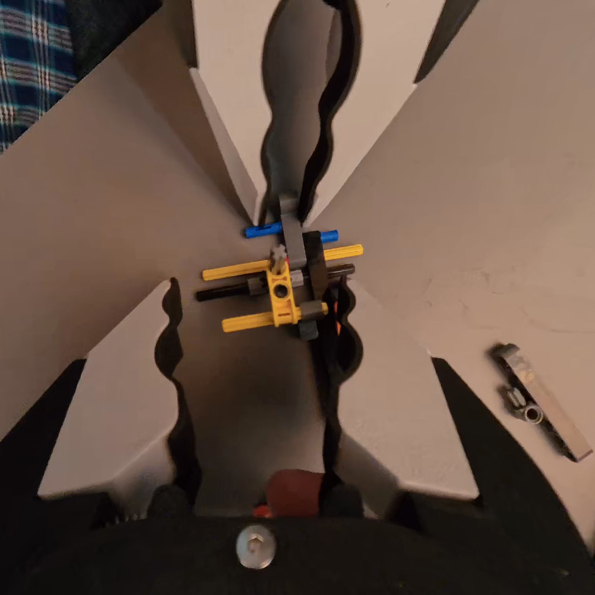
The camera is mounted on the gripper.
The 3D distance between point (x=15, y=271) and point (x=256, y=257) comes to 11.2 cm.
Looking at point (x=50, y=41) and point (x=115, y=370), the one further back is point (x=50, y=41).
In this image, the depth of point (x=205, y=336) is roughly 14.9 cm.
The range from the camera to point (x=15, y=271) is 14.3 cm.
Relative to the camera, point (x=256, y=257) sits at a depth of 15.5 cm.
